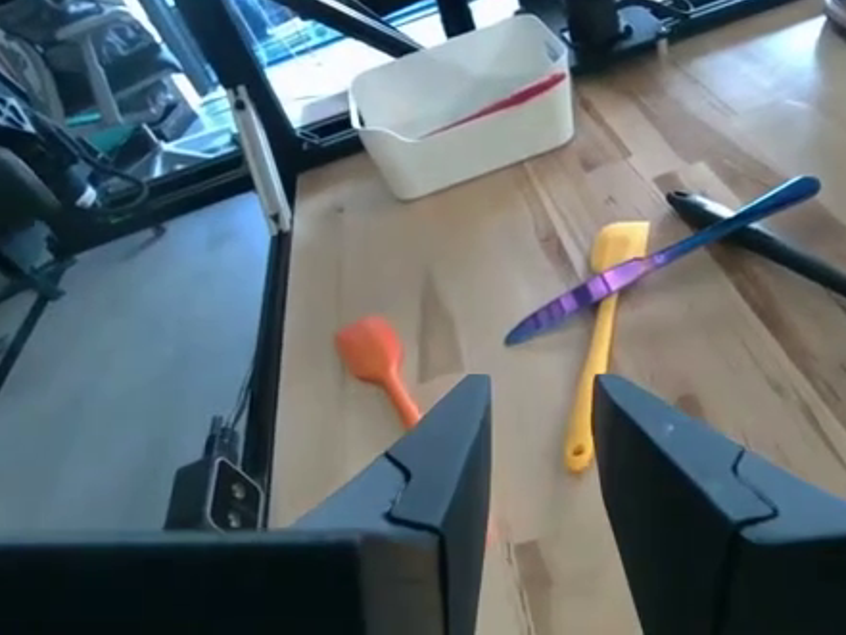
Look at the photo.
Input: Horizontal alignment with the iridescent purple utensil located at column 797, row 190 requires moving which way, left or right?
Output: Right for the iridescent purple utensil located at column 797, row 190.
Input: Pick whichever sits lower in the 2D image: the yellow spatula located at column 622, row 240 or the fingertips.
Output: In the 2D image, the fingertips appear lower than the yellow spatula located at column 622, row 240.
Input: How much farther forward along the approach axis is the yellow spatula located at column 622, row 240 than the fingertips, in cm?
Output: About 33.5 centimeters along the axis.
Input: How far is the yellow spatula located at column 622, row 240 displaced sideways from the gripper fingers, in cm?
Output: 8.3 centimeters right, approximately.
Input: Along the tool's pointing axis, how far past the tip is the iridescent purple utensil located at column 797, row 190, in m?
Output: Around 0.306 meters forward.
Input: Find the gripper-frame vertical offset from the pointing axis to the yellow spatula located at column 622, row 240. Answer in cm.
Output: You'd move 6.9 centimeters down.
